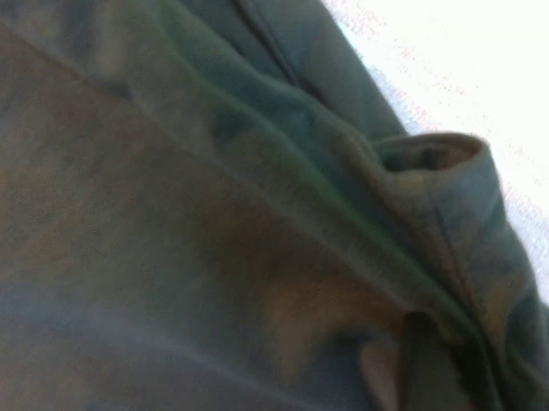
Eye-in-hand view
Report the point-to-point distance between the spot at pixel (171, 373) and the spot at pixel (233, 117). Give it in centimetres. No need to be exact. 8cm
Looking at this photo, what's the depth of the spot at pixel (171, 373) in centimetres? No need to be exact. 16cm
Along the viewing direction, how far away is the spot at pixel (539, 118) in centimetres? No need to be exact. 15cm
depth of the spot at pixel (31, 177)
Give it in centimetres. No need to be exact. 16cm
